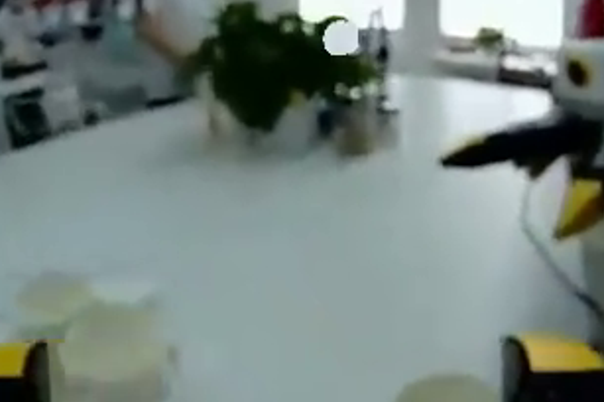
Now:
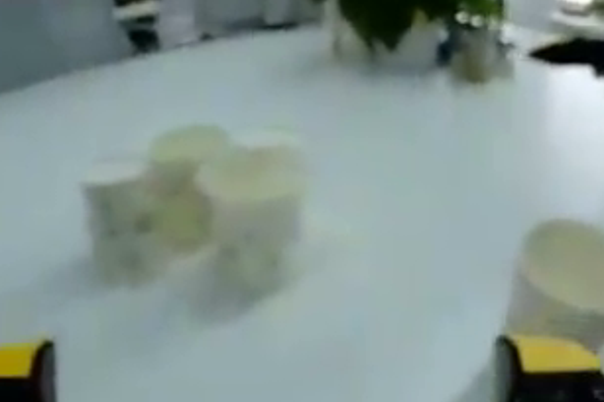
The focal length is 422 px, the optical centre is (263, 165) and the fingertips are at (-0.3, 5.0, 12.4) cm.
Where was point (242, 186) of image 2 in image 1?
[109, 358]
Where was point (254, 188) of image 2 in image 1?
[116, 360]
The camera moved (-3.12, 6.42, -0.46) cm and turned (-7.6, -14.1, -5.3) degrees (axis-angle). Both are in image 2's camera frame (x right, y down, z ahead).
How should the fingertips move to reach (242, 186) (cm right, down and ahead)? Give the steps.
Match in image 1: (109, 358)
Lens distortion: too large to triangulate
Estimated depth ≈ 26.3 cm
Right of the camera = (x − centre x) × depth ÷ focal length = (242 − 263) × 26.3 ÷ 422 = -1.3 cm
Down from the camera = (y − centre y) × depth ÷ focal length = (186 − 165) × 26.3 ÷ 422 = 1.3 cm
Offset = (right, down, depth) − fingertips = (-1.3, 1.3, 26.3) − (-0.3, 5.0, 12.4) = (-1.0, -3.7, 13.9) cm
Is that point where the fingertips would close? no
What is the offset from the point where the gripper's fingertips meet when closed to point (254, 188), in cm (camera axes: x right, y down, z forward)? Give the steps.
Match in image 1: (116, 360)
Lens distortion: too large to triangulate
Estimated depth ≈ 25.9 cm
Right of the camera = (x − centre x) × depth ÷ focal length = (254 − 263) × 25.9 ÷ 422 = -0.6 cm
Down from the camera = (y − centre y) × depth ÷ focal length = (188 − 165) × 25.9 ÷ 422 = 1.4 cm
Offset = (right, down, depth) − fingertips = (-0.6, 1.4, 25.9) − (-0.3, 5.0, 12.4) = (-0.3, -3.6, 13.5) cm
Is that point where the fingertips would close? no
